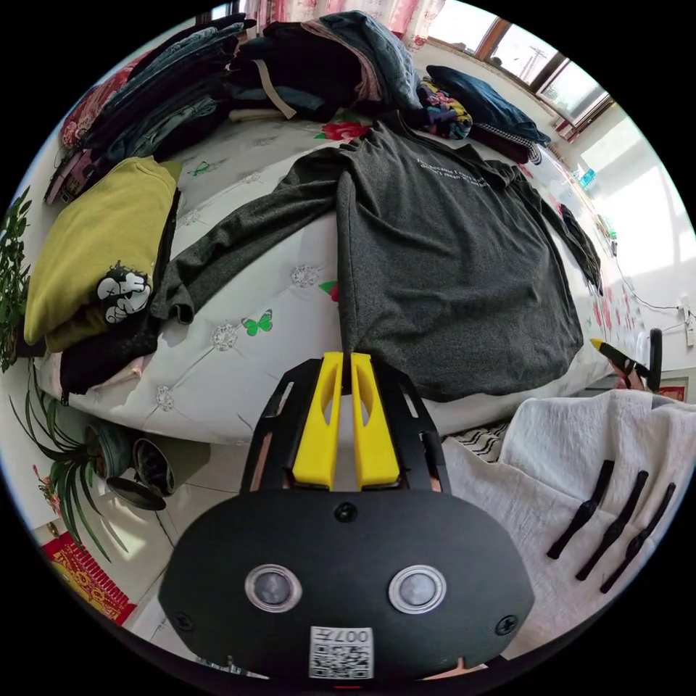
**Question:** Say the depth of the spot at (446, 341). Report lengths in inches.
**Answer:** approx. 9.7in

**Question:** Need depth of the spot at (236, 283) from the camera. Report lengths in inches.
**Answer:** approx. 9.2in

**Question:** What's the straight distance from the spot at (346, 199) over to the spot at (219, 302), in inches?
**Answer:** approx. 8.5in

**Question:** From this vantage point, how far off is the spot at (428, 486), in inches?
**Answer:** approx. 2.2in

